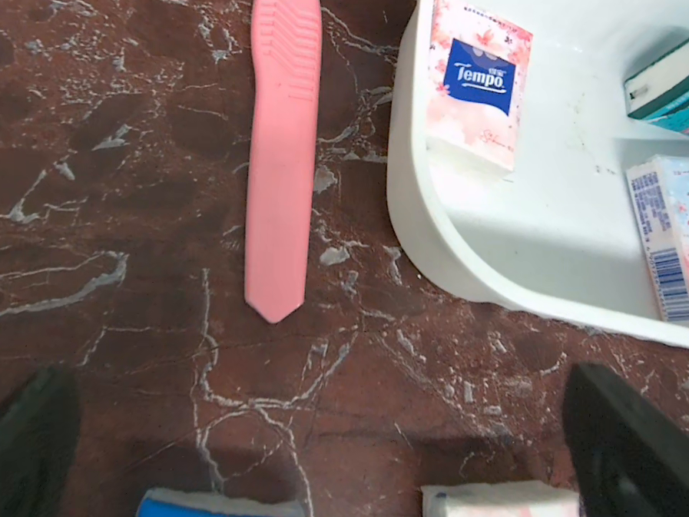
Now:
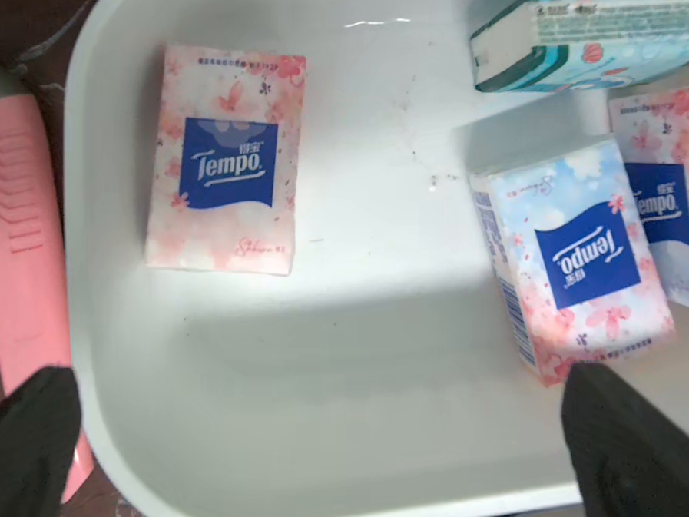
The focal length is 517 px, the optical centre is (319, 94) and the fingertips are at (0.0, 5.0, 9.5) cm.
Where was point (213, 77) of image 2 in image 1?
[474, 20]
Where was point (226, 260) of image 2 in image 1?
[472, 140]
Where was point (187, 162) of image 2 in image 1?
[450, 65]
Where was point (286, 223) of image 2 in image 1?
[515, 133]
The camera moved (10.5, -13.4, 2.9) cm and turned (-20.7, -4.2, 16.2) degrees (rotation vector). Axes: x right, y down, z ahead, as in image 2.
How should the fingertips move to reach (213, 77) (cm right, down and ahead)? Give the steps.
Same point in image 1: (474, 20)
Lens distortion: small
With the camera's turn undone = (474, 20) rotated by (20.7, 4.2, -16.2) degrees = (482, -250)
Shift in y = -250 - 77 = -327 px
Pixels from centre = -250 - 94 = -344 px
Depth = (focal length * move down - pixels from centre * move ahead) / shift = (517 * (-13.4) - (-344) * 2.9) / (-327) = (-6927.8 - (-997.6)) / (-327) = -5930.2 / (-327) = 18.1 cm
Right of the camera = (x - centre x) * depth / focal length = (213 - 319) * 18.1 / 517 = -3.7 cm
Down from the camera = (y - centre y) * depth / focal length = (77 - 94) * 18.1 / 517 = -0.6 cm
Offset = (right, down, depth) - fingertips = (-3.7, -0.6, 18.1) - (0.0, 5.0, 9.5) = (-3.7, -5.6, 8.6) cm
Would the fingertips close on that exact spot? no
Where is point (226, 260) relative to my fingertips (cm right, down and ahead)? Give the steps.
Same point in image 1: (472, 140)
Lens distortion: small
With the camera's turn undone = (472, 140) rotated by (20.7, 4.2, -16.2) degrees = (503, -104)
Shift in y = -104 - 260 = -364 px
Pixels from centre = -104 - 94 = -198 px
Depth = (focal length * move down - pixels from centre * move ahead) / shift = (517 * (-13.4) - (-198) * 2.9) / (-364) = (-6927.8 - (-574.2)) / (-364) = -6353.6 / (-364) = 17.5 cm
Right of the camera ~ -3.2 cm
Down from the camera ~ 5.3 cm
Offset = (right, down, depth) - fingertips = (-3.2, 5.3, 17.5) - (0.0, 5.0, 9.5) = (-3.2, 0.3, 8.0) cm
Would the fingertips close on that exact spot? no
